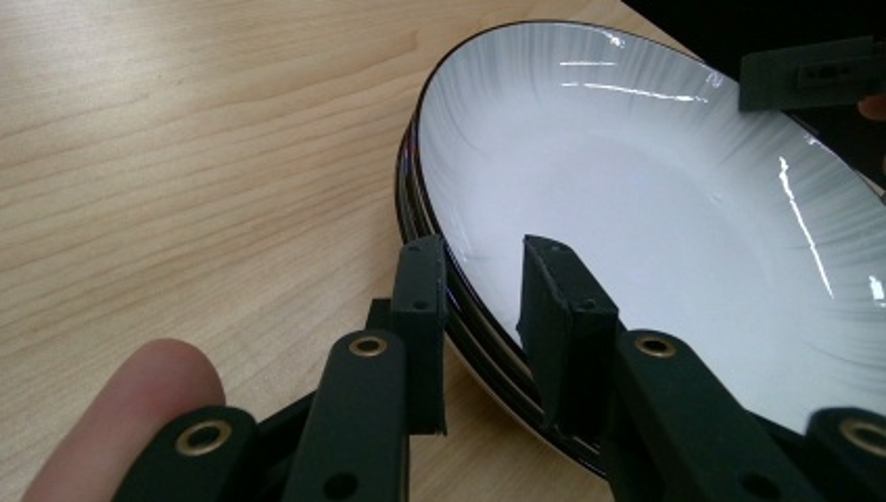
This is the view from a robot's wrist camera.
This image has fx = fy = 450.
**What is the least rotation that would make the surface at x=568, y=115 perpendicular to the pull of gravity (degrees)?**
25

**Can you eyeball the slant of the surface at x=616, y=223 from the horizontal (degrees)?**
6

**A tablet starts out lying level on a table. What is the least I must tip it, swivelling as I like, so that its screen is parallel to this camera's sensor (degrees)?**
38

